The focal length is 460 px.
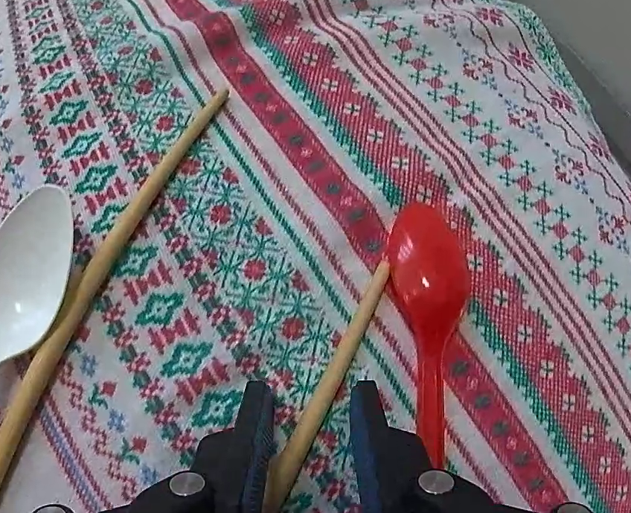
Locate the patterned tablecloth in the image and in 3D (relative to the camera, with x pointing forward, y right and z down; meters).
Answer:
(476,91), at (0.182, 0.070, -0.073)

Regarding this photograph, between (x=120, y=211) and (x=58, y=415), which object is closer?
(x=58, y=415)

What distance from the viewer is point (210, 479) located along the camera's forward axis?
0.081 metres

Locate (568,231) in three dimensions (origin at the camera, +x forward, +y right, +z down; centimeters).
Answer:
(16.0, 9.9, -1.1)

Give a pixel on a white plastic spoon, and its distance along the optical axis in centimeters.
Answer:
(7,314), 11.8 centimeters

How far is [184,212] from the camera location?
14.6 cm

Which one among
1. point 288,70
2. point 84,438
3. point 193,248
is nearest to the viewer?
point 84,438

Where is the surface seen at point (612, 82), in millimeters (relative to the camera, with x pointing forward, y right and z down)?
(533, 434, -262)

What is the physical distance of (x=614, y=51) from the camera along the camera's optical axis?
0.503 metres

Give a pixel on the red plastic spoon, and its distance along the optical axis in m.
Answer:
[428, 284], 0.138 m

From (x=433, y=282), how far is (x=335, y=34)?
11.6 centimetres

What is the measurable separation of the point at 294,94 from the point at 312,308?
84 mm

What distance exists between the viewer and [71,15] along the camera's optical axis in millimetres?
187

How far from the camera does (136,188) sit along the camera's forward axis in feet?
0.484

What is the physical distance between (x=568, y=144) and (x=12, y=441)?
9.38 inches

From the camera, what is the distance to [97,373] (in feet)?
0.406

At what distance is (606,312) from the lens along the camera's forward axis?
14.8cm

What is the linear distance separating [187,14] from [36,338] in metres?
0.156

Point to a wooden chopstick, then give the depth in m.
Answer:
(327, 389), 0.128 m

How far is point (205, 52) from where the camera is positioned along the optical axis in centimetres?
17.2

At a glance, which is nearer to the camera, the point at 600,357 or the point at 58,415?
the point at 58,415
